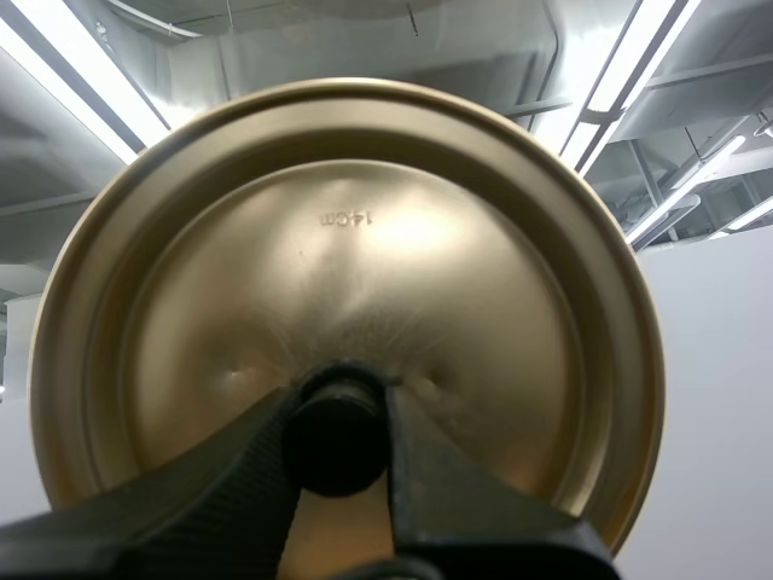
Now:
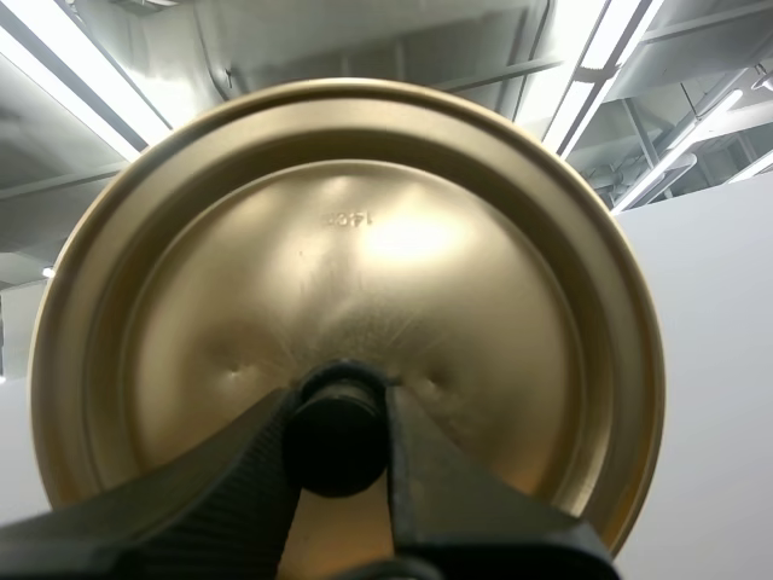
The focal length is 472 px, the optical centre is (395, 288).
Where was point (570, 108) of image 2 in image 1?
[576, 146]
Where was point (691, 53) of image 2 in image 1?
[695, 100]
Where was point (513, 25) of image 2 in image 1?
[523, 68]
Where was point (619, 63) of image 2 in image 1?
[624, 106]
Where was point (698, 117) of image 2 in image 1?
[702, 160]
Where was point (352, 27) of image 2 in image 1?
[367, 63]
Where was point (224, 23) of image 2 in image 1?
[245, 55]
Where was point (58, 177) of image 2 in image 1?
[76, 193]
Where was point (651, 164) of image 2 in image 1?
[655, 203]
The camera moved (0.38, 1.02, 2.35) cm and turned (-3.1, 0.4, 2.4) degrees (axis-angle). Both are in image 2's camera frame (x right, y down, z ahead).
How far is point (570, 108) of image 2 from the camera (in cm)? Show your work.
Match in image 1: (576, 146)
Lens distortion: small
With the camera's turn undone = (576, 146) rotated by (3.1, -0.4, -2.4) degrees = (569, 111)
Shift in y = 111 - 108 = 3 px, too small to triangulate
Depth by eye ~ 246.6 cm
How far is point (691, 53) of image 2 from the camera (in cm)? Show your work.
Match in image 1: (695, 100)
Lens distortion: small
With the camera's turn undone = (695, 100) rotated by (3.1, -0.4, -2.4) degrees = (689, 58)
Shift in y = 58 - 53 = 5 px, too small to triangulate
Depth by eye ~ 258.6 cm
